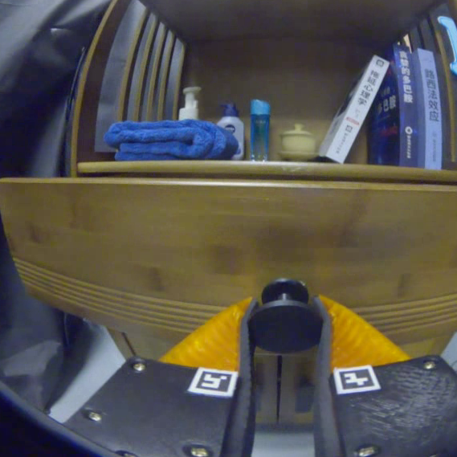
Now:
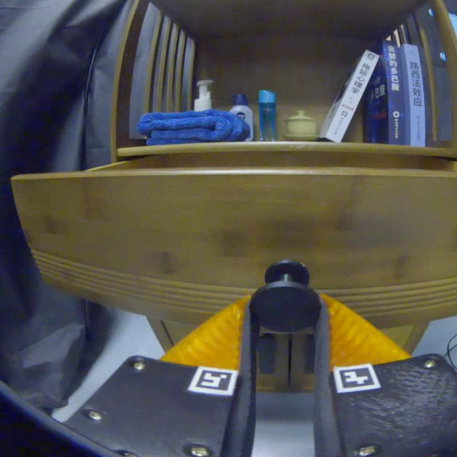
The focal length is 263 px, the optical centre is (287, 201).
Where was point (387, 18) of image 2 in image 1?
[398, 20]
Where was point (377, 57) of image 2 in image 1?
[386, 64]
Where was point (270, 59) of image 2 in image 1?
[266, 65]
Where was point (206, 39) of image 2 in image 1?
[197, 42]
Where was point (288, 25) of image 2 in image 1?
[288, 28]
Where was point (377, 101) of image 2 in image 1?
[385, 115]
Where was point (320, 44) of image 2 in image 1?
[322, 51]
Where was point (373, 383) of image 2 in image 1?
on the gripper
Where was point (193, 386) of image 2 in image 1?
on the gripper
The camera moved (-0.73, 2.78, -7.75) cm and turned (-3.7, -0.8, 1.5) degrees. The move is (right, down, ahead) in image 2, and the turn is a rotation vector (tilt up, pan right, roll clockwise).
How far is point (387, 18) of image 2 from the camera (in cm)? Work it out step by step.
Match in image 1: (398, 20)
Lens distortion: too large to triangulate
Estimated depth ~ 44.6 cm
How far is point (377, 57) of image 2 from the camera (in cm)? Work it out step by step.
Match in image 1: (386, 64)
Lens distortion: too large to triangulate
Estimated depth ~ 46.6 cm
